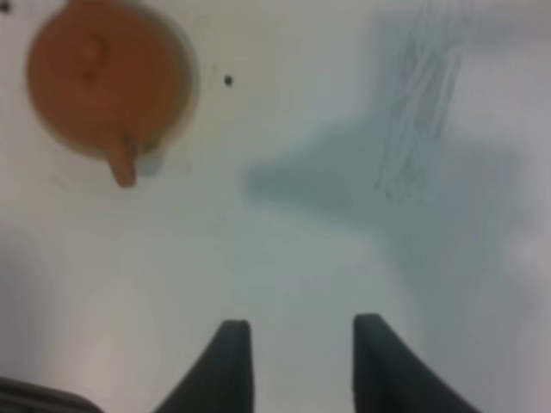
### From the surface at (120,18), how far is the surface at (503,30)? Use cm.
28.4 cm

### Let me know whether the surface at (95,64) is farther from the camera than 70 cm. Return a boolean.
false

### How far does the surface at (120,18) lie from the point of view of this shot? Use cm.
32.5 cm

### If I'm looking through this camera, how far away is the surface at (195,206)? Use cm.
37.1 cm

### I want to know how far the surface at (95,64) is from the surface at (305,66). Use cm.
14.9 cm

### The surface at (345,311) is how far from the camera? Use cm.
38.6 cm

